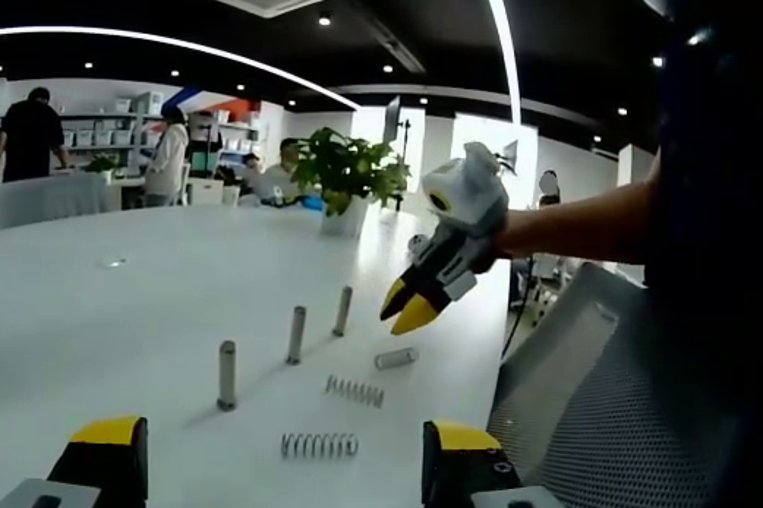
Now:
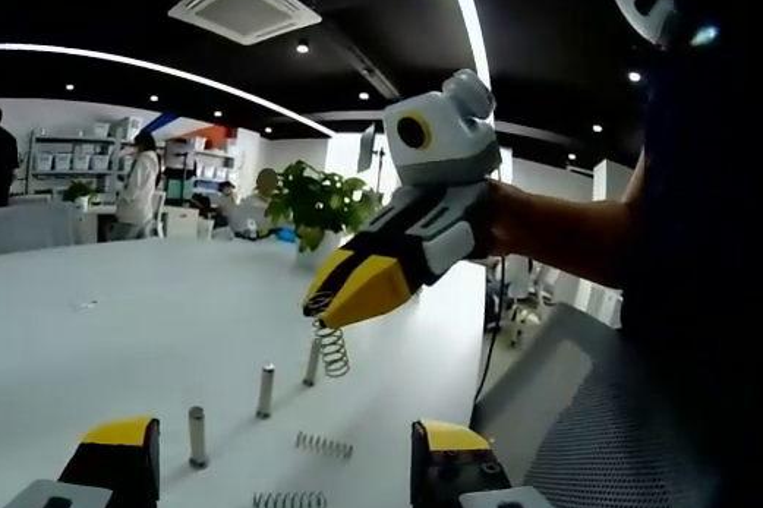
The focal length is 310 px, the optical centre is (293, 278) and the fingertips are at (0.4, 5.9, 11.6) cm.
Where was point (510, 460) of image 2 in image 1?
[535, 424]
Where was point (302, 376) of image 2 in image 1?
[332, 327]
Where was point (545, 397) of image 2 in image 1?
[570, 359]
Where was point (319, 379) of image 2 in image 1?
[349, 330]
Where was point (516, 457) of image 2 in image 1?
[541, 419]
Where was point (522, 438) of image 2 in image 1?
[549, 398]
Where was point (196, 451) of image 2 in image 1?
[225, 391]
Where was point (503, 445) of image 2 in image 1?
[529, 409]
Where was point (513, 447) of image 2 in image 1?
[538, 409]
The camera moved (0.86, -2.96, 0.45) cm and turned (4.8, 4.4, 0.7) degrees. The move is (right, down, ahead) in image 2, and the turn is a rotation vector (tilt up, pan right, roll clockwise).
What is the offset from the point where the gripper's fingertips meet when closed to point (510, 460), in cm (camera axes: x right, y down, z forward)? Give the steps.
In image 1: (535, 424)
Lens distortion: too large to triangulate
Depth by eye ≈ 18.9 cm
Right of the camera ≈ 19.4 cm
Down from the camera ≈ 16.3 cm
Offset = (right, down, depth) − fingertips = (19.4, 16.3, 18.9) − (0.4, 5.9, 11.6) = (19.0, 10.4, 7.3) cm
If I closed now, would that point be between the fingertips? no
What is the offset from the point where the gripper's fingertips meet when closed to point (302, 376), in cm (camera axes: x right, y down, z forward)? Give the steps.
In image 1: (332, 327)
Lens distortion: too large to triangulate
Depth by eye ≈ 36.8 cm
Right of the camera ≈ 1.1 cm
Down from the camera ≈ 12.2 cm
Offset = (right, down, depth) − fingertips = (1.1, 12.2, 36.8) − (0.4, 5.9, 11.6) = (0.7, 6.3, 25.2) cm
If I closed now, would that point be between the fingertips? no
